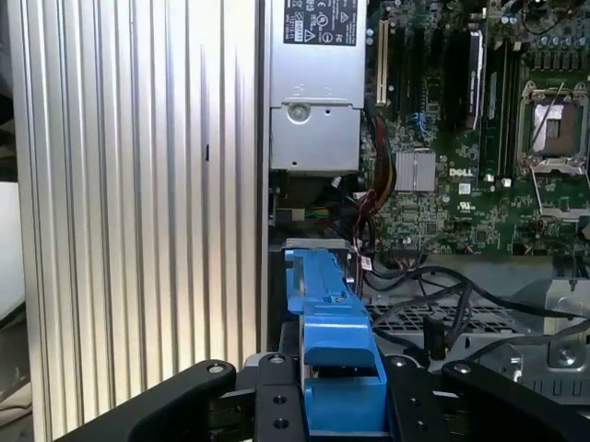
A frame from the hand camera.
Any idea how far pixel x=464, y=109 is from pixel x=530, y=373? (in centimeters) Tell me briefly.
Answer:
They're about 26.3 centimetres apart.
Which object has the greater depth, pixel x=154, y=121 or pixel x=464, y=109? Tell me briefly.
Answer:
Pixel x=154, y=121 lies farther out.
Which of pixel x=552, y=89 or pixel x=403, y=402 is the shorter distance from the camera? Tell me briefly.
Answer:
The nearer one is pixel x=403, y=402.
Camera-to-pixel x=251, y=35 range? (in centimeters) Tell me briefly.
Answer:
About 43.3 centimetres.
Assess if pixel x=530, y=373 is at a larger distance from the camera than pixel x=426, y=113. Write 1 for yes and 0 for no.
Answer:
0
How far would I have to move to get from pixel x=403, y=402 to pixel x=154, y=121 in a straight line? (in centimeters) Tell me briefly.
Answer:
It comes to 43.4 centimetres.
